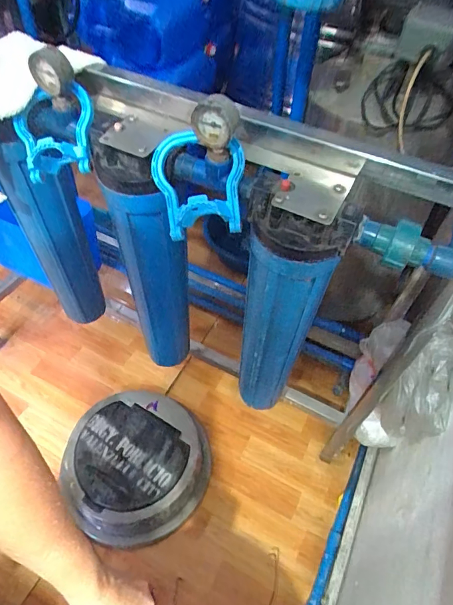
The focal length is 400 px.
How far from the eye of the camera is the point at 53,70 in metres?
0.507

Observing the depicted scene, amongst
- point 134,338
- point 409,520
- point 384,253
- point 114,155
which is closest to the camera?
point 384,253

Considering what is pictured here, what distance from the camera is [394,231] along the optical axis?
1.519 ft

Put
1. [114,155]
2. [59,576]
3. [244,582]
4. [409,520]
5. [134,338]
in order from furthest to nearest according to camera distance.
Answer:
1. [134,338]
2. [244,582]
3. [409,520]
4. [114,155]
5. [59,576]

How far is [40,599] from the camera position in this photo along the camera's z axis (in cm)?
90.7

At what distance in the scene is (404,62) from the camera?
74.6 cm

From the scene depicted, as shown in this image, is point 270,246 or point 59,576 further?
point 270,246

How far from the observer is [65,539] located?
1.196ft

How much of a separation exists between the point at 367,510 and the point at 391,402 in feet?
1.229

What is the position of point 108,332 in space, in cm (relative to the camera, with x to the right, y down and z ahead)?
(-41.1, 10.5, 139.0)

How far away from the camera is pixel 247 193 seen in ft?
1.664

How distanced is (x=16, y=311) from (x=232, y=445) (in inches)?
35.88

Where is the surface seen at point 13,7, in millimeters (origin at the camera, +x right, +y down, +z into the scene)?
(-468, -647, 876)

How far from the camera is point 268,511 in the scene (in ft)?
3.451

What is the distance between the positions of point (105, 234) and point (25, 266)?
0.998 ft

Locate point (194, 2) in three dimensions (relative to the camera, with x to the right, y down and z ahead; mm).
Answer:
(-94, -872, 1159)

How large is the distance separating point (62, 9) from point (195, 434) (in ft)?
4.160

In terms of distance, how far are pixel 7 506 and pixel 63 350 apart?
1.097 m

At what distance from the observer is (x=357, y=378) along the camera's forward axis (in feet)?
3.293

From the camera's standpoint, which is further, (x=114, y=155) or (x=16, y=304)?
(x=16, y=304)

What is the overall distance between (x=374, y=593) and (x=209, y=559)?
1.351ft

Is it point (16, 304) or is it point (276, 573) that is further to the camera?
point (16, 304)

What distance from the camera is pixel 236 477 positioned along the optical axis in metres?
1.094
